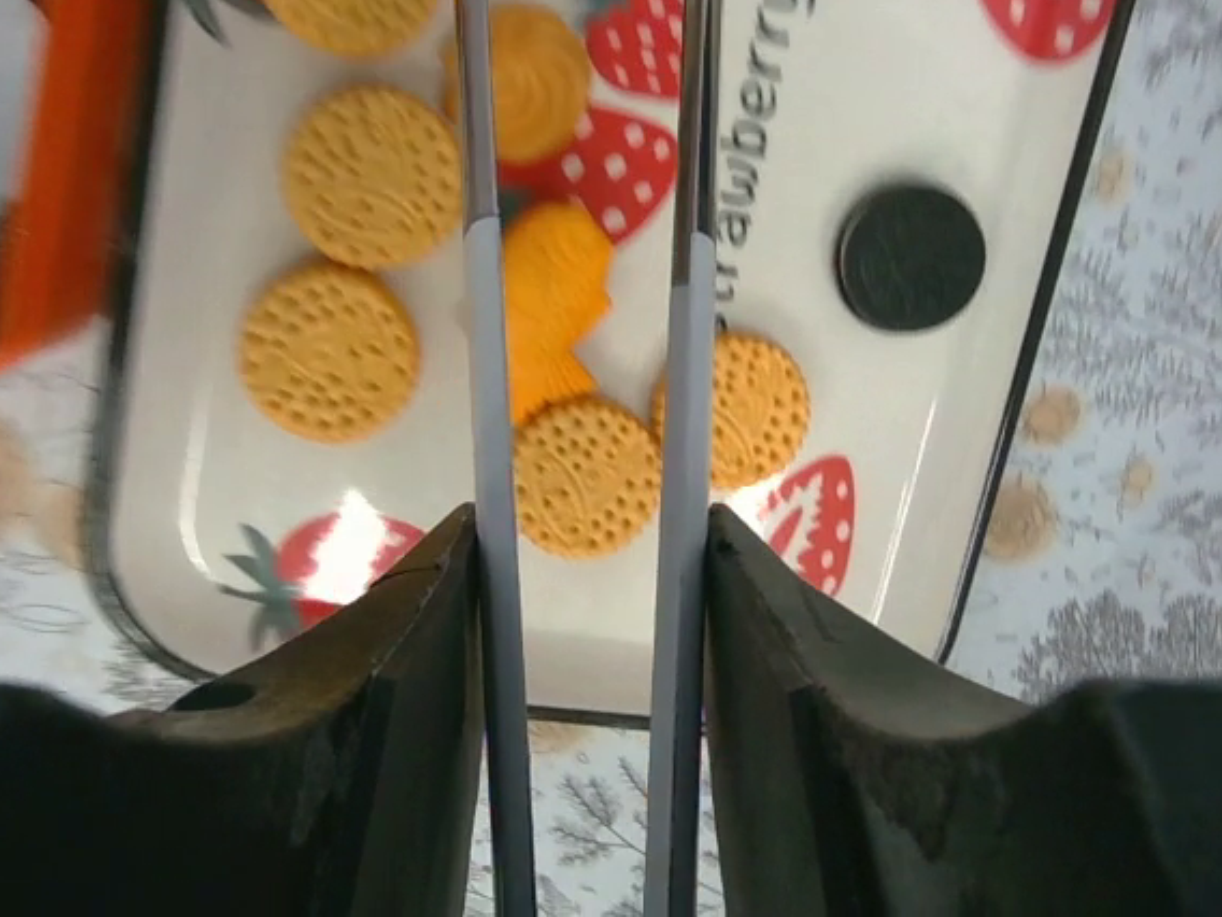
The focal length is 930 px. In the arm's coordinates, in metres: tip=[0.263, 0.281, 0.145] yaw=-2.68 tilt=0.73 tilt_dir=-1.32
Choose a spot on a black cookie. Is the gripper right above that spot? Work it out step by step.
Black cookie: at (911, 240)
Where the gripper would land: (522, 407)
Gap right in the picture ≈ 0.118 m
Gap up in the picture ≈ 0.047 m
Picture right, in the arm's axes = (cos(yaw), sin(yaw)) = (cos(-2.68), sin(-2.68)) = (-0.895, -0.445)
Picture up, in the arm's axes = (-sin(yaw), cos(yaw)) = (0.445, -0.895)
Move = gap right × picture right + gap up × picture up = 0.118 × (-0.895, -0.445) + 0.047 × (0.445, -0.895) = (-0.085, -0.095) m
Goal = tip + move = (0.263, 0.281) + (-0.085, -0.095) = (0.178, 0.186) m
Distance to move = √((-0.085)² + (-0.095)²) = 0.127 m
Lined up (within 0.02 m)? 0.127 ≥ 0.02, so no
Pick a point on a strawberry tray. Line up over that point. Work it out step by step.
Strawberry tray: at (924, 1)
Where the gripper would land: (522, 407)
Gap right in the picture ≈ 0.123 m
Gap up in the picture ≈ 0.117 m
Picture right, in the arm's axes = (cos(yaw), sin(yaw)) = (cos(-2.68), sin(-2.68)) = (-0.895, -0.445)
Picture up, in the arm's axes = (-sin(yaw), cos(yaw)) = (0.445, -0.895)
Move = gap right × picture right + gap up × picture up = 0.123 × (-0.895, -0.445) + 0.117 × (0.445, -0.895) = (-0.058, -0.159) m
Goal = tip + move = (0.263, 0.281) + (-0.058, -0.159) = (0.205, 0.122) m
Distance to move = √((-0.058)² + (-0.159)²) = 0.169 m
Lined up before moving (within 0.02 m)? 0.169 ≥ 0.02, so no
